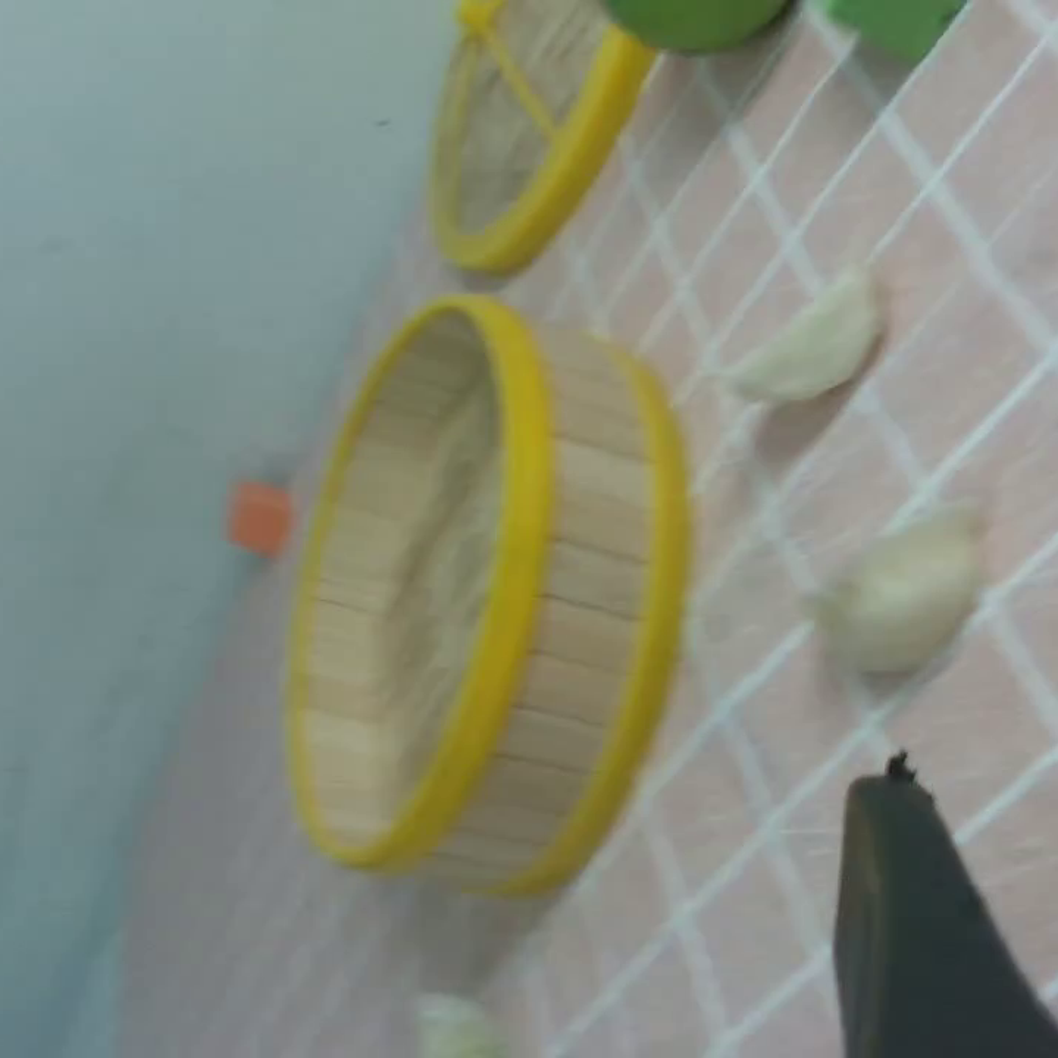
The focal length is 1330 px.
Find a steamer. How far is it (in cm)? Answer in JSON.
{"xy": [587, 589], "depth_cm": 41.5}
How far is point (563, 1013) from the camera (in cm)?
45.8
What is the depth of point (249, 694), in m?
0.87
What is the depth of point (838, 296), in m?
0.36
